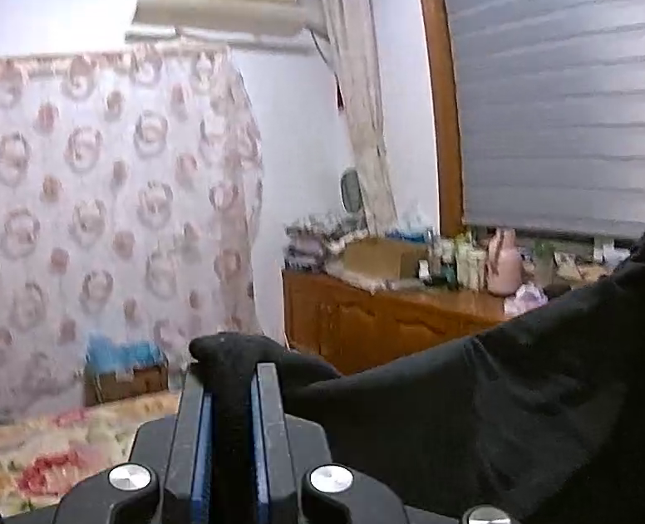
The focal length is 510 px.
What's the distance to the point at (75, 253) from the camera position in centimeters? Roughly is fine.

190 cm from the camera.

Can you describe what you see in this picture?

A gripper holds dark fabric in a room with a patterned curtain, a floral-covered surface, and a wooden cabinet cluttered with items beneath a window with a grey shade.

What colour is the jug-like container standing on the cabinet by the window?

Pink

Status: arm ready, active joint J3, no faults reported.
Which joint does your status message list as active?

The active joint is J3.

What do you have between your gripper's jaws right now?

Black fabric

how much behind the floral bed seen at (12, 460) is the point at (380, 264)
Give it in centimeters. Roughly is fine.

The gap is 101 cm.

